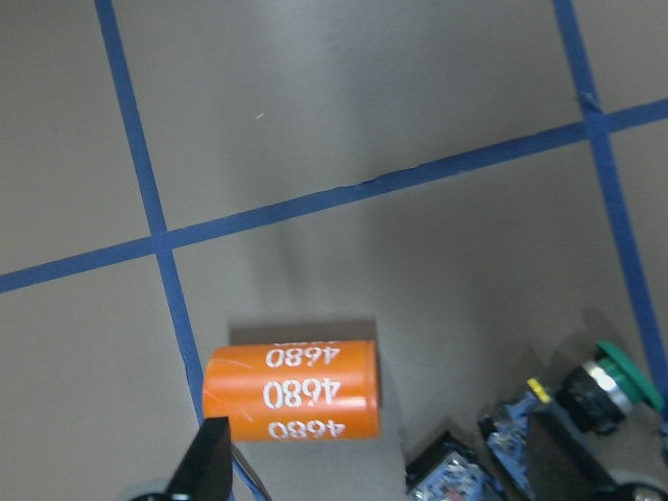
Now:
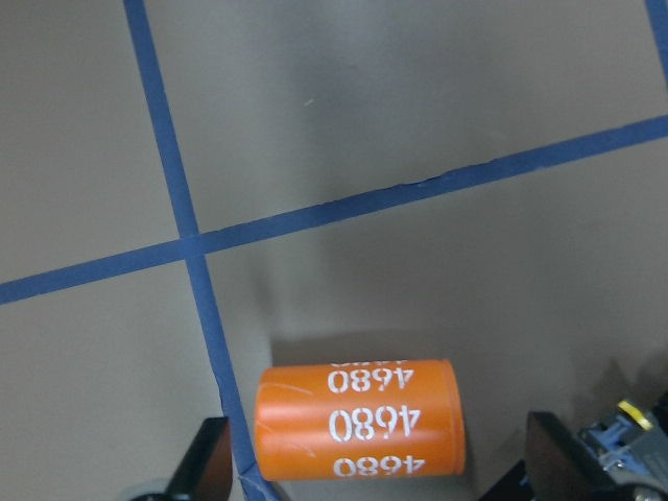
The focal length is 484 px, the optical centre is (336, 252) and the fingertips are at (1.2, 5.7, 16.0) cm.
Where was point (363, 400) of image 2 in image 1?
[293, 374]
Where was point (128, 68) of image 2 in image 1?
[105, 85]
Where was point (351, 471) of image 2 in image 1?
[283, 433]
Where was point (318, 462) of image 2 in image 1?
[256, 426]
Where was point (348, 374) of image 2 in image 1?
[284, 351]
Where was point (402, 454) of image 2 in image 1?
[324, 419]
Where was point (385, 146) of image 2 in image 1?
[326, 154]
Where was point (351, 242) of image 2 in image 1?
[297, 238]
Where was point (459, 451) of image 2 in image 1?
[374, 417]
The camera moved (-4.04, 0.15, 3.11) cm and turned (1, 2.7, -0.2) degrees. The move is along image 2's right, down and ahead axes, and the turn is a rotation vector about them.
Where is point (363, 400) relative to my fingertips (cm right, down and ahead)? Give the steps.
Same point in image 1: (293, 374)
Lens distortion: small
Without the rotation = (293, 374) rotated by (-1, -2.7, 0.2) degrees = (269, 384)
Shift in x = 269 - 363 = -94 px
Pixels from centre = 269 - 336 = -67 px
Depth = (focal length × move right - pixels from centre × move ahead) / shift = (484 × (-4.04) - (-67) × 3.11) / (-94) = (-1955.36 - (-208.37)) / (-94) = -1746.99 / (-94) = 18.6 cm
Right of the camera = (x - centre x) × depth / focal length = (363 - 336) × 18.6 / 484 = 1.0 cm
Down from the camera = (y - centre y) × depth / focal length = (400 - 252) × 18.6 / 484 = 5.7 cm
From the fingertips = (right, down, depth) - fingertips = (1.0, 5.7, 18.6) - (1.2, 5.7, 16.0) = (-0.2, 0.0, 2.6) cm
Between the fingers? no
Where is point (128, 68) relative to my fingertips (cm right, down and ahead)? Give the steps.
Same point in image 1: (105, 85)
Lens distortion: small
Without the rotation = (105, 85) rotated by (-1, -2.7, 0.2) degrees = (78, 90)
Shift in x = 78 - 128 = -50 px
Pixels from centre = 78 - 336 = -258 px
Depth = (focal length × move right - pixels from centre × move ahead) / shift = (484 × (-4.04) - (-258) × 3.11) / (-50) = (-1955.36 - (-802.38)) / (-50) = -1152.98 / (-50) = 23.1 cm
Right of the camera = (x - centre x) × depth / focal length = (128 - 336) × 23.1 / 484 = -9.9 cm
Down from the camera = (y - centre y) × depth / focal length = (68 - 252) × 23.1 / 484 = -8.8 cm
From the fingertips = (right, down, depth) - fingertips = (-9.9, -8.8, 23.1) - (1.2, 5.7, 16.0) = (-11.1, -14.5, 7.1) cm
Between the fingers? no
